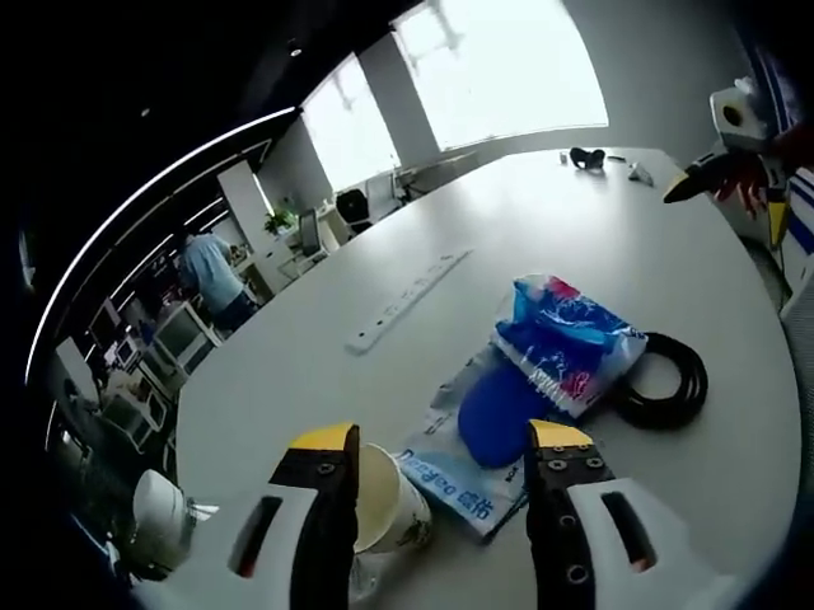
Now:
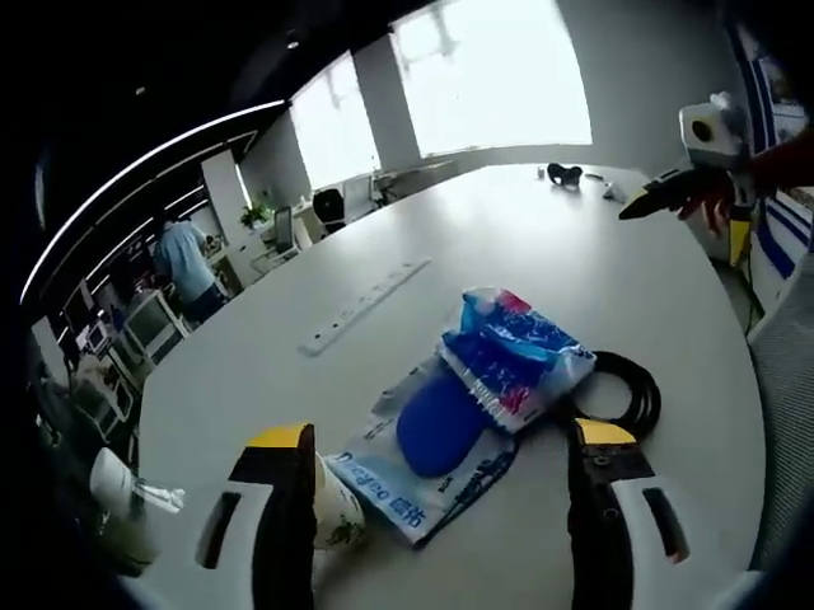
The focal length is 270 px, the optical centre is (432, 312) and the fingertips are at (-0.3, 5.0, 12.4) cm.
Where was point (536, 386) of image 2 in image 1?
[596, 370]
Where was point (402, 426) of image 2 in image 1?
[463, 418]
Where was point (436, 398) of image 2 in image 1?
[495, 388]
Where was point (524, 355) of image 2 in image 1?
[582, 338]
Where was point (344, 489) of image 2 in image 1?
[412, 488]
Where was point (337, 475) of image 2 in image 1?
[404, 474]
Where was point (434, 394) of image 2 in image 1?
[492, 385]
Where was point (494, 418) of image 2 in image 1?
[555, 404]
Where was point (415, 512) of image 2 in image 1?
[482, 504]
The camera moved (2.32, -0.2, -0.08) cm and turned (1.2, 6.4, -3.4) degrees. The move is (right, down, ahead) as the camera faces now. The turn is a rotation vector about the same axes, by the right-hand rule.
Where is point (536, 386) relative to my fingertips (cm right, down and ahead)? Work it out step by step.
In image 1: (596, 370)
Lens distortion: too large to triangulate
Estimated depth ≈ 18.2 cm
Right of the camera ≈ 7.6 cm
Down from the camera ≈ 5.4 cm
Offset = (right, down, depth) − fingertips = (7.6, 5.4, 18.2) − (-0.3, 5.0, 12.4) = (7.9, 0.4, 5.8) cm
Would closing now pinch that exact spot? no
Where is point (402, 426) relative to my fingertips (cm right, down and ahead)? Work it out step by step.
In image 1: (463, 418)
Lens distortion: too large to triangulate
Estimated depth ≈ 22.4 cm
Right of the camera ≈ -2.7 cm
Down from the camera ≈ 10.1 cm
Offset = (right, down, depth) − fingertips = (-2.7, 10.1, 22.4) − (-0.3, 5.0, 12.4) = (-2.4, 5.1, 10.0) cm
Would closing now pinch that exact spot? no
